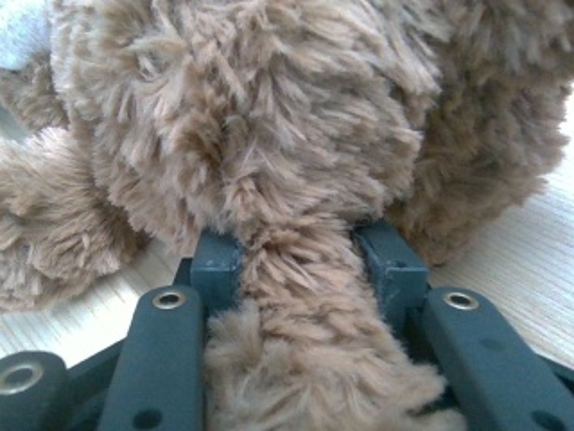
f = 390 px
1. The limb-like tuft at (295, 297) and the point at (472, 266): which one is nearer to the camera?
The limb-like tuft at (295, 297)
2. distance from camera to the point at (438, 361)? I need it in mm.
Roughly 66 millimetres
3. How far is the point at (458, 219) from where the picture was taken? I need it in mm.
Roughly 95 millimetres
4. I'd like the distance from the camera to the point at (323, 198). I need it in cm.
Roughly 7.7 centimetres
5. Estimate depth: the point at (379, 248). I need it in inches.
Roughly 3.1 inches
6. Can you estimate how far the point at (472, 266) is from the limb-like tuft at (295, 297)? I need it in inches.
Roughly 2.6 inches
